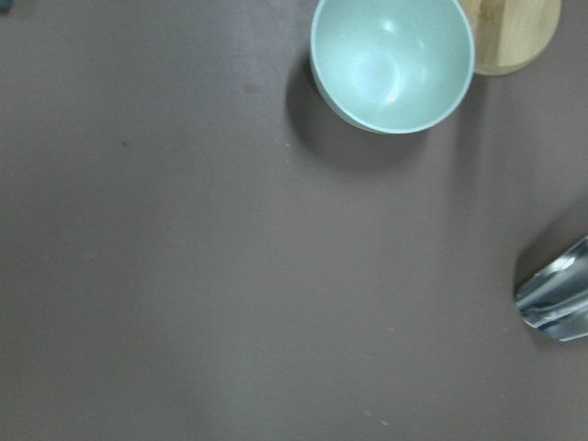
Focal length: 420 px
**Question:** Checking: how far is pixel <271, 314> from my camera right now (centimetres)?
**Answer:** approx. 36.0 cm

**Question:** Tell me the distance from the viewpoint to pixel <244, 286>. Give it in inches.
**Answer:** approx. 14.0 in

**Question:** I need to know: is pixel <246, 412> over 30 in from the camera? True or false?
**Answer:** false

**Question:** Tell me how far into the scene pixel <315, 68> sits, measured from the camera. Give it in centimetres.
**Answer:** approx. 31.3 cm

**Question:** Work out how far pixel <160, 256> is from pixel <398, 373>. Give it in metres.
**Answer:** approx. 0.231 m

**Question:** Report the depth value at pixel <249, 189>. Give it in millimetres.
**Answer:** approx. 359 mm

